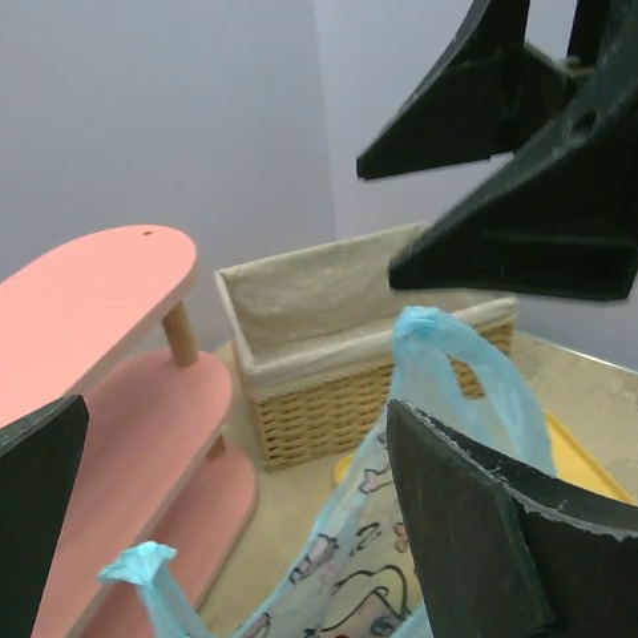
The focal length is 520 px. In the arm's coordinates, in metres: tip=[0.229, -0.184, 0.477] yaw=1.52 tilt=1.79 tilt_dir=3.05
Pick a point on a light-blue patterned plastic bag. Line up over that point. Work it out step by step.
Light-blue patterned plastic bag: pixel (317, 604)
Where the gripper would land: (286, 596)
Gap right in the image ≈ 0.001 m
Gap up in the image ≈ 0.091 m
Image right, in the arm's axes = (cos(yaw), sin(yaw)) = (cos(1.52), sin(1.52)) = (0.051, 0.999)
Image up, in the arm's axes = (-sin(yaw), cos(yaw)) = (-0.999, 0.051)
Move = gap right × image right + gap up × image up = 0.001 × (0.051, 0.999) + 0.091 × (-0.999, 0.051) = (-0.091, 0.006) m
New position = tip + move = (0.229, -0.184) + (-0.091, 0.006) = (0.138, -0.178) m
Length of the move = √((-0.091)² + 0.006²) = 0.091 m
Lined up before the move (within 0.02 m)? 0.091 ≥ 0.02, so no
